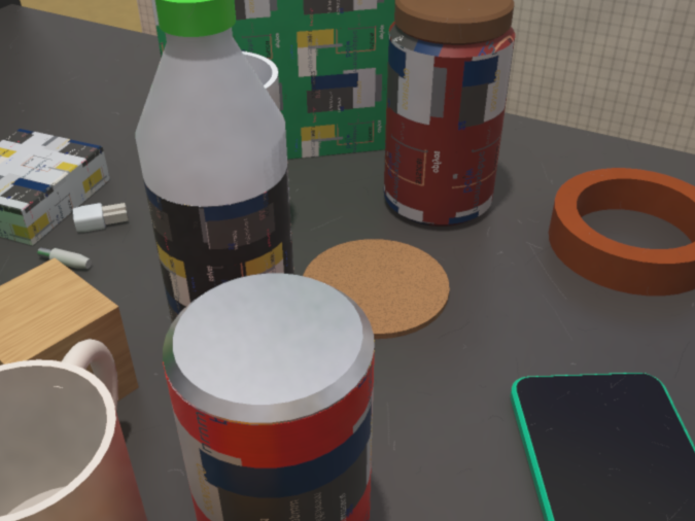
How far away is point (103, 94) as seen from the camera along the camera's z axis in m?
0.663

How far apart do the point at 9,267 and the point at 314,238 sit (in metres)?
0.190

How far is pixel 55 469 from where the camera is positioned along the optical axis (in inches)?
13.23

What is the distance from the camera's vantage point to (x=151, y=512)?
1.111ft

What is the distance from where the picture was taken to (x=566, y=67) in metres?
0.811

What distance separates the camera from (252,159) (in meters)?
0.316

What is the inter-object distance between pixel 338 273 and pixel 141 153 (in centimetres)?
17.0

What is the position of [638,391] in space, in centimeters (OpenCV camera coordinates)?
(14.3, 6.5, 38.4)

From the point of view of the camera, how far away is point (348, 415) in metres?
0.260

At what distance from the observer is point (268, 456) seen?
25.3 centimetres

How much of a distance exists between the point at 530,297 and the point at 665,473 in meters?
0.134

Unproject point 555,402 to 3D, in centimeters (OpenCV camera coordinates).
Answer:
(10.1, 6.9, 37.9)

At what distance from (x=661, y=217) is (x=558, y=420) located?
20.7cm

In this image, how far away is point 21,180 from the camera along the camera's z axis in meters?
0.502

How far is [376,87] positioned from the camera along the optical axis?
1.814 ft

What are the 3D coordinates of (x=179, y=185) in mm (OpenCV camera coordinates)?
(-69, -30, 317)

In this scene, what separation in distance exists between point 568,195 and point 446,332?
5.25 inches
